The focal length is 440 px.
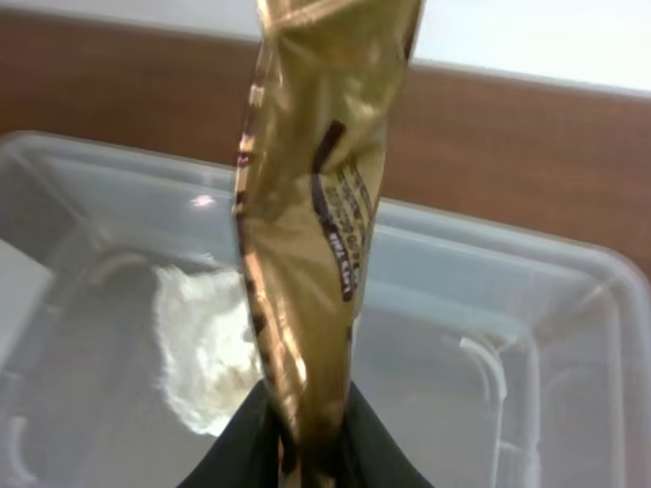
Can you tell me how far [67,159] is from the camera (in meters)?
0.238

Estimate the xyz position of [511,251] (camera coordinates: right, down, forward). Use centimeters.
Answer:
(8.3, 0.3, 20.0)

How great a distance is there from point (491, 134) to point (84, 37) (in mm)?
410

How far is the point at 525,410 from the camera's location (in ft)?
0.822

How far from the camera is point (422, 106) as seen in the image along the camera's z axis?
36.9 cm

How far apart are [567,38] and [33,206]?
0.391m

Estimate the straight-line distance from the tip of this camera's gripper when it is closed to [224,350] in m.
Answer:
0.150

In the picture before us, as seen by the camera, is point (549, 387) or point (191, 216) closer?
point (549, 387)

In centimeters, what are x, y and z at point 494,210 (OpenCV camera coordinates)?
(12.0, -2.4, 31.9)

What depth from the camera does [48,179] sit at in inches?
9.97

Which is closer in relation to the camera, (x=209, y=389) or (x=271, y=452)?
(x=271, y=452)

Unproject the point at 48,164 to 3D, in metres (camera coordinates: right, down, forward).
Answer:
(-0.158, -0.045, 0.244)

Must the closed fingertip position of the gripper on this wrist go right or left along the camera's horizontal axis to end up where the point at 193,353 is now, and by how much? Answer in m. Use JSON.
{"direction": "left", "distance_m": 0.065}

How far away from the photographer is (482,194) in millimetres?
326

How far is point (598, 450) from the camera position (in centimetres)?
16.9

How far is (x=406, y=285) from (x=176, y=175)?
0.145 m

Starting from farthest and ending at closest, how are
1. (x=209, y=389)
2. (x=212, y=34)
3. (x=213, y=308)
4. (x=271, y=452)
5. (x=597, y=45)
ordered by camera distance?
(x=212, y=34) > (x=597, y=45) > (x=213, y=308) > (x=209, y=389) > (x=271, y=452)

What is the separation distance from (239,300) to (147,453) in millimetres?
105

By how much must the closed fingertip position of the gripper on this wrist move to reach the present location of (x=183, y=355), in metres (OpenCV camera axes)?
(-0.069, 0.024, 0.130)

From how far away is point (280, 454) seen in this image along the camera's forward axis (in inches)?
2.95

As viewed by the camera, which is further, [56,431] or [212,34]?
[212,34]

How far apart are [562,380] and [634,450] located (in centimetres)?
6.5

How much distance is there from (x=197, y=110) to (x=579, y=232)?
31.6 centimetres

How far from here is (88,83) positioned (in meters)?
0.408

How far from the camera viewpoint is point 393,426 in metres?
0.253

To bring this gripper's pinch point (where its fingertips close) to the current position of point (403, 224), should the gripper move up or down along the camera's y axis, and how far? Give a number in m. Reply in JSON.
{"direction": "up", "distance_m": 0.043}

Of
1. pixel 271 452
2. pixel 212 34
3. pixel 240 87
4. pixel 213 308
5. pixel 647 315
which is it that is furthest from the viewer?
pixel 212 34
